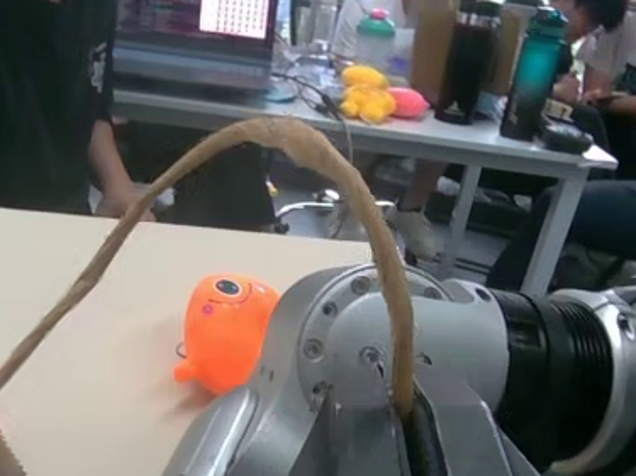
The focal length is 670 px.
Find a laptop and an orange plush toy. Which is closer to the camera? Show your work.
Laptop: at (197, 4), depth ≈ 118.8 cm
Orange plush toy: at (231, 309), depth ≈ 43.7 cm
Compare the depths: 43.7 < 118.8
Closer: orange plush toy
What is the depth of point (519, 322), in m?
0.23
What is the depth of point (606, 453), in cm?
23.8
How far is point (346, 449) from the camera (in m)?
0.07
